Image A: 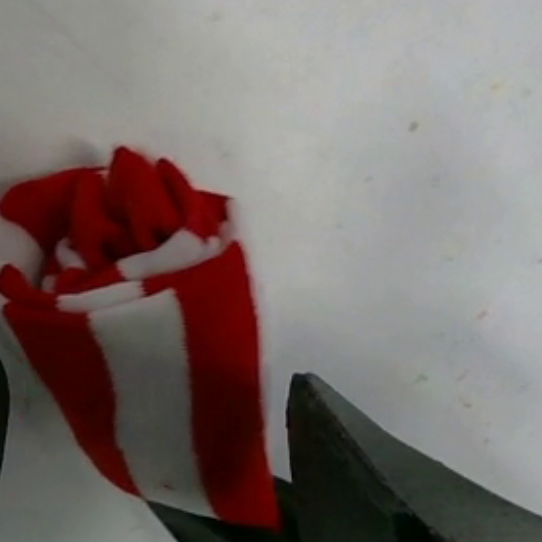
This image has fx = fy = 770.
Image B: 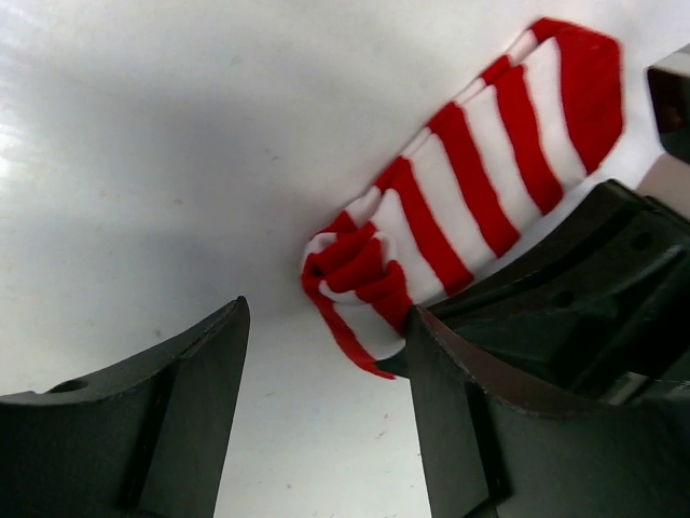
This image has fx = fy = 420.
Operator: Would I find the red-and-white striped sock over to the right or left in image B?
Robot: right
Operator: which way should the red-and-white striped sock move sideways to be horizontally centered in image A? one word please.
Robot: right
